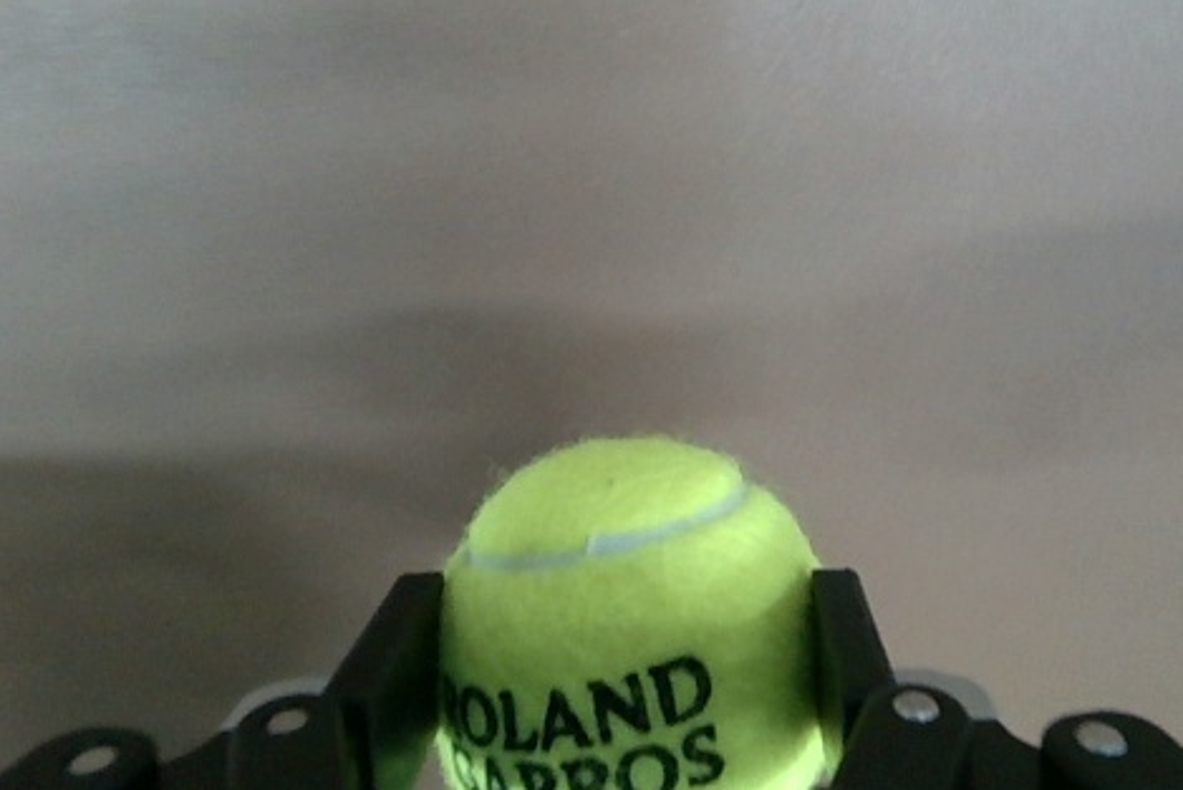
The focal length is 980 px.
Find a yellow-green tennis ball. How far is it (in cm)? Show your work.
Location: (626, 692)
Opposite edges: (442, 647), (808, 647)
Apparent size = 808 - 442 = 366 px
Real size ~ 5.2 cm
Distance from the camera = focal length * real size / apparent size = 980 * 5.2 / 366 = 13.9 cm
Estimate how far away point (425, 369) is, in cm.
27.3
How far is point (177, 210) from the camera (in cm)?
26.0
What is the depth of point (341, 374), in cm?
27.3
